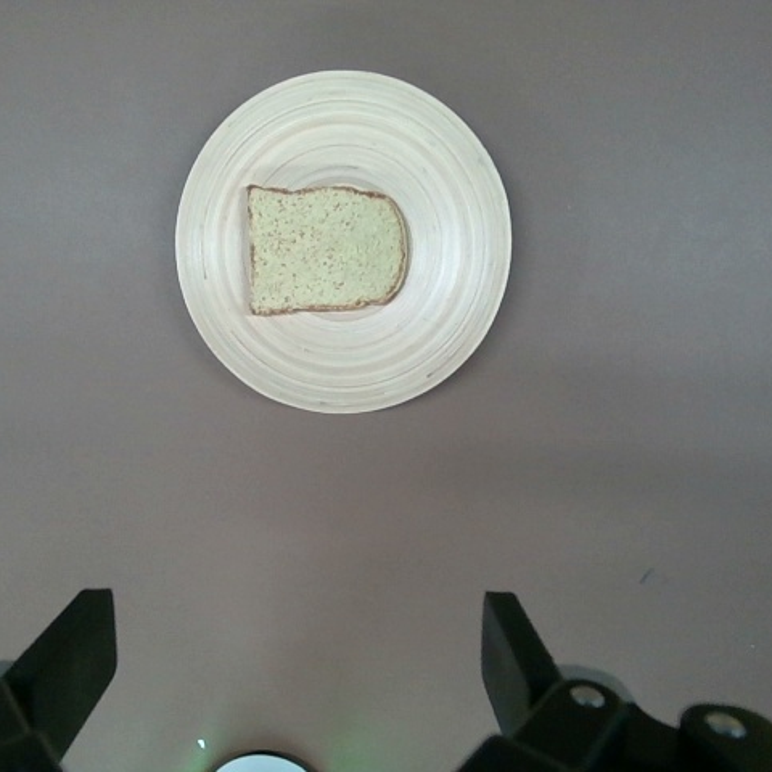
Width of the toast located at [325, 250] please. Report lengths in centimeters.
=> 14.4
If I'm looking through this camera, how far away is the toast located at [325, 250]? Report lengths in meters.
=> 0.570
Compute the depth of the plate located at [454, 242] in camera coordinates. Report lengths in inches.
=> 22.3
